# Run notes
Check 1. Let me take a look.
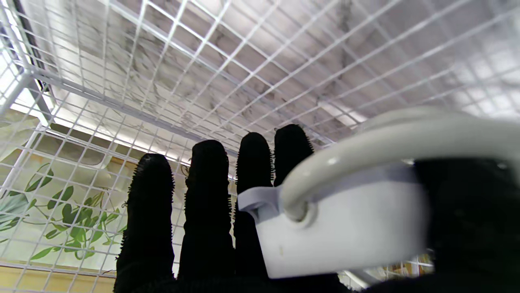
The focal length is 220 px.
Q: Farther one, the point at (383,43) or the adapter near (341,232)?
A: The point at (383,43).
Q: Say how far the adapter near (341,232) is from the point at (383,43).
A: 3.8 in.
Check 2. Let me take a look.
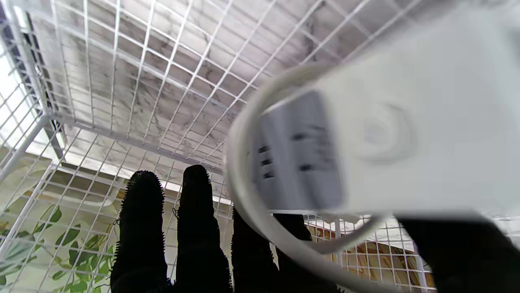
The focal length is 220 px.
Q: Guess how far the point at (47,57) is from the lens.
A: 6.2 in.
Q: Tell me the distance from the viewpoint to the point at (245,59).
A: 5.3 in.
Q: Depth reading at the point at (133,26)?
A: 5.0 in.
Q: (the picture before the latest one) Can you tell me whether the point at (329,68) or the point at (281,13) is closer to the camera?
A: The point at (281,13).
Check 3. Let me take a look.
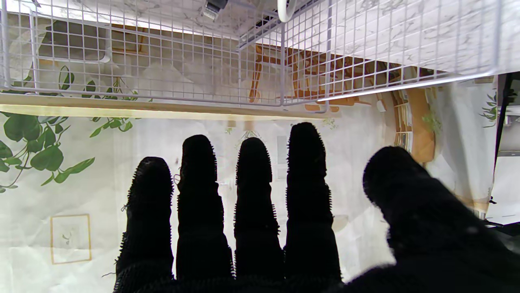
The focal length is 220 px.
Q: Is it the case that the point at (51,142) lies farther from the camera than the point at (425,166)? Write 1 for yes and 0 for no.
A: 0
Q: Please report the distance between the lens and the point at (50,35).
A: 22.6 in.
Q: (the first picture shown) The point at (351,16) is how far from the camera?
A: 3.9 in.
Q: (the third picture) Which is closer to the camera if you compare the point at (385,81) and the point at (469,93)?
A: The point at (385,81).
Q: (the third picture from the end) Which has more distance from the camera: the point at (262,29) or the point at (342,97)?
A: The point at (342,97).
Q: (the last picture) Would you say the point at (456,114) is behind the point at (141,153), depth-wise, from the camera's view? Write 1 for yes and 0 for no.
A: 1
